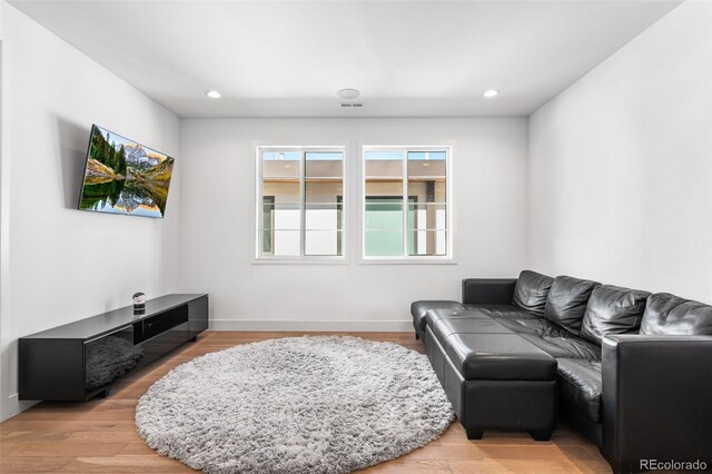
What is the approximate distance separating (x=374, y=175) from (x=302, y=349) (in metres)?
2.48

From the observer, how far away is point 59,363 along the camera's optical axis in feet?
8.10

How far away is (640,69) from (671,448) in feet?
8.69

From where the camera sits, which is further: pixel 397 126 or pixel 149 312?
pixel 397 126

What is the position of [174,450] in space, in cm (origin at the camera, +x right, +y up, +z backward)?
(-106, -124, -201)

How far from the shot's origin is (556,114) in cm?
394

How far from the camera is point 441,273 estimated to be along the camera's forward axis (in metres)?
4.64

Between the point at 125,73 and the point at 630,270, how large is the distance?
4976 mm

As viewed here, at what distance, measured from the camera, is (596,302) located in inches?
106

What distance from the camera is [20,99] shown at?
2.48 metres

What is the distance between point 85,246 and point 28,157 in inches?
33.1

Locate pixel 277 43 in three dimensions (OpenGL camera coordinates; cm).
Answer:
(-65, 160, -287)

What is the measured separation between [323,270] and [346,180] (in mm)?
1255

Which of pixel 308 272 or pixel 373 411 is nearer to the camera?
pixel 373 411

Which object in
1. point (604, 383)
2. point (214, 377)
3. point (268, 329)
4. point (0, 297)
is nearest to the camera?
point (604, 383)

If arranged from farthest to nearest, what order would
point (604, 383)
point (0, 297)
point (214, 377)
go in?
point (214, 377), point (0, 297), point (604, 383)

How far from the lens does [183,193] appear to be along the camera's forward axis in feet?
15.5

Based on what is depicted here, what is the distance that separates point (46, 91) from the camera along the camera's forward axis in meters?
2.69

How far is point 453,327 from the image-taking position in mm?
2719

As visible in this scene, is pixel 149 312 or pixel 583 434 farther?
pixel 149 312

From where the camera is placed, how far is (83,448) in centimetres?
208

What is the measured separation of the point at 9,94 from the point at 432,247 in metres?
4.37

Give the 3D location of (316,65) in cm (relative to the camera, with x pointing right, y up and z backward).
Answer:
(-37, 160, -322)
